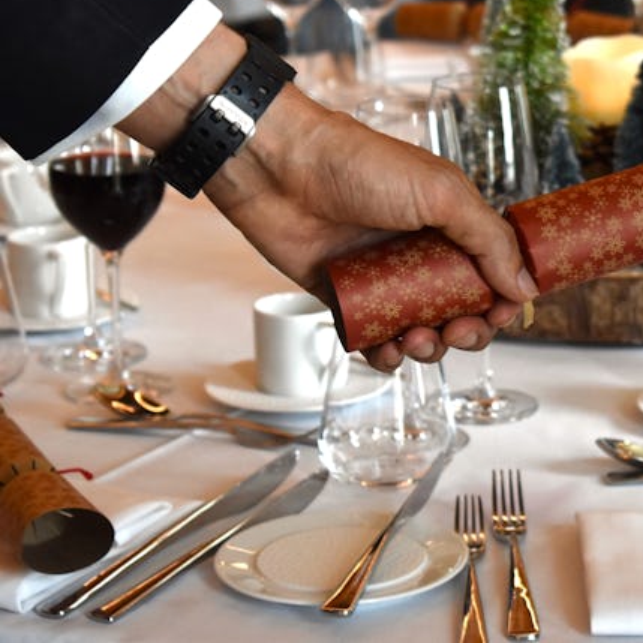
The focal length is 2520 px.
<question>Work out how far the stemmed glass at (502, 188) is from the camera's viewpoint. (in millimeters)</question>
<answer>1643mm</answer>
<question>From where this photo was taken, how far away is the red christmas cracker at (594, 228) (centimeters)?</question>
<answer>139.1cm</answer>
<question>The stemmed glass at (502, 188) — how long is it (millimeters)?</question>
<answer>223mm</answer>
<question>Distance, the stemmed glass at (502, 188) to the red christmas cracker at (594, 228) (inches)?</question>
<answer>10.3in</answer>
